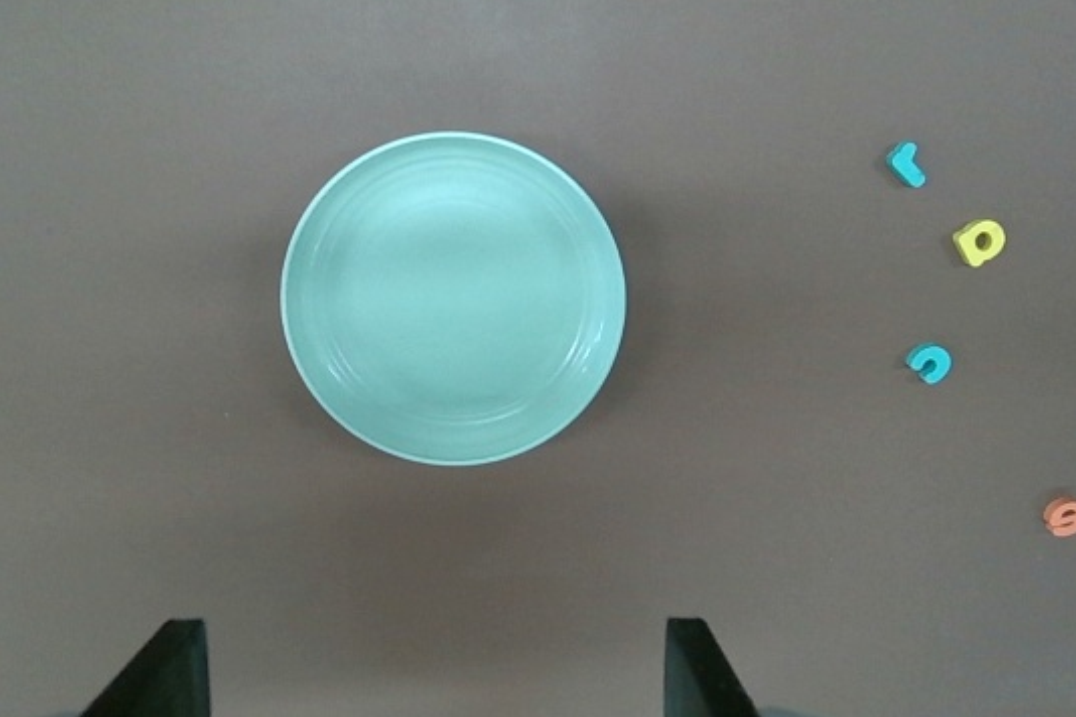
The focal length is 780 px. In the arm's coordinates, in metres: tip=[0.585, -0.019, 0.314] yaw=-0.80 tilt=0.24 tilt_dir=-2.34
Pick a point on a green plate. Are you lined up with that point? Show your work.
Green plate: pixel (452, 291)
Going straight down, the gripper lands at: (464, 275)
Offset right in the image: about -0.008 m
Offset up in the image: about -0.009 m
Image right, in the arm's axes = (cos(yaw), sin(yaw)) = (cos(-0.80), sin(-0.80)) = (0.697, -0.717)
Image up, in the arm's axes = (-sin(yaw), cos(yaw)) = (0.717, 0.697)
Move = offset right * image right + offset up * image up = -0.008 * (0.697, -0.717) + (-0.009) * (0.717, 0.697) = (-0.012, -0.001) m
New position = tip + move = (0.585, -0.019) + (-0.012, -0.001) = (0.573, -0.020) m
Length of the move = sqrt((-0.012)^2 + (-0.001)^2) = 0.012 m
Lined up (within 0.02 m)? 0.012 < 0.02, so yes
